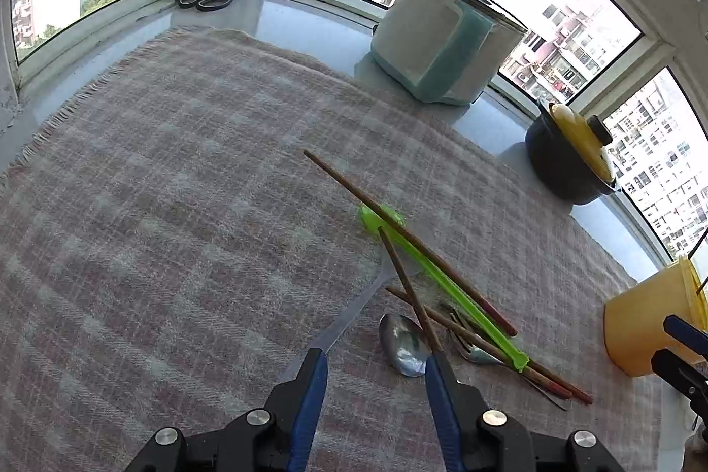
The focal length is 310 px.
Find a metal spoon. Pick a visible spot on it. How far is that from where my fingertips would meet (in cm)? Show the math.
Where the fingertips would meet: pixel (373, 361), depth ≈ 13.1 cm
Metal spoon: pixel (407, 351), depth ≈ 19.0 cm
Ahead = object depth - fingertip depth = 19.0 - 13.1 = 5.9 cm
Right of the fingertips ≈ 2.1 cm
Down from the fingertips ≈ 1.0 cm
Straight-line distance = sqrt(ahead^2 + right^2 + down^2) = sqrt(5.9^2 + 2.1^2 + 1.0^2) = 6.3 cm
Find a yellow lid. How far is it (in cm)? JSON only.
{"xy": [588, 136], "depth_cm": 32.0}
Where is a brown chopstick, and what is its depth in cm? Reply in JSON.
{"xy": [360, 193], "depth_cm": 22.7}
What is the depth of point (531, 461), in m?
0.06
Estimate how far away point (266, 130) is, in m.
0.23
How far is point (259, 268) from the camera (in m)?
0.18
